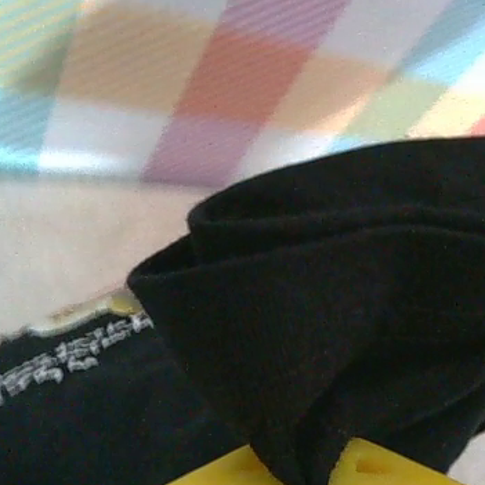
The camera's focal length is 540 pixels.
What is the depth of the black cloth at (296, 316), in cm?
8.2
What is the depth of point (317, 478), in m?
0.07
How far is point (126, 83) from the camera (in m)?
0.39
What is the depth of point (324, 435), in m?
0.08
